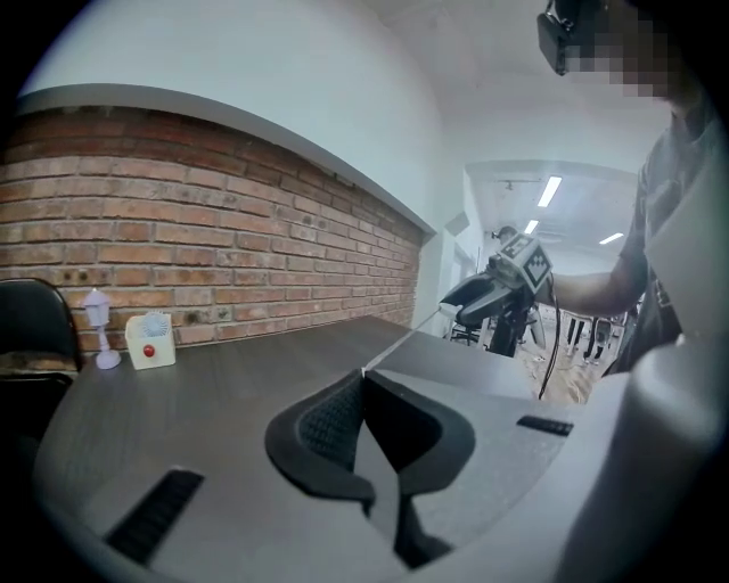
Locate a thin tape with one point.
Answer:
(393, 346)

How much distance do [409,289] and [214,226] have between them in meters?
1.35

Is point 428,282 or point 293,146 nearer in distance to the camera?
point 293,146

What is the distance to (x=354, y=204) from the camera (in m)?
0.83

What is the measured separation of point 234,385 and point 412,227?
145.3cm

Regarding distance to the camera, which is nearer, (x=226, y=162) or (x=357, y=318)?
(x=226, y=162)

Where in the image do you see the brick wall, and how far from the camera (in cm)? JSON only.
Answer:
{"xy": [227, 263], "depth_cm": 45.4}

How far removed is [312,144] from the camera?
474 mm

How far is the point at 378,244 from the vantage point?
1.03m

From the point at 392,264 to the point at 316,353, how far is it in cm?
83.9

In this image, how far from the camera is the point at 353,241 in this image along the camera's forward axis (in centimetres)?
86.4

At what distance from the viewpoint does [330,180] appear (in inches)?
27.24

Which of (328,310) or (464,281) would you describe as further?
(328,310)

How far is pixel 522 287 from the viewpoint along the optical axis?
0.21m

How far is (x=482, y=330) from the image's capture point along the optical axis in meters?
1.56

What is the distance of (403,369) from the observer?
19.27 inches

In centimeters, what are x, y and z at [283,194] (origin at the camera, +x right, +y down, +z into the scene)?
(-29.5, -34.8, 55.0)

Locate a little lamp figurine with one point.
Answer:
(98, 323)

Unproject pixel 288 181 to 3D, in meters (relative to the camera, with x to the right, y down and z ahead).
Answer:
(-0.281, -0.403, 0.553)

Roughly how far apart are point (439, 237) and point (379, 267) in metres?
0.75

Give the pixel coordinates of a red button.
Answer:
(149, 352)
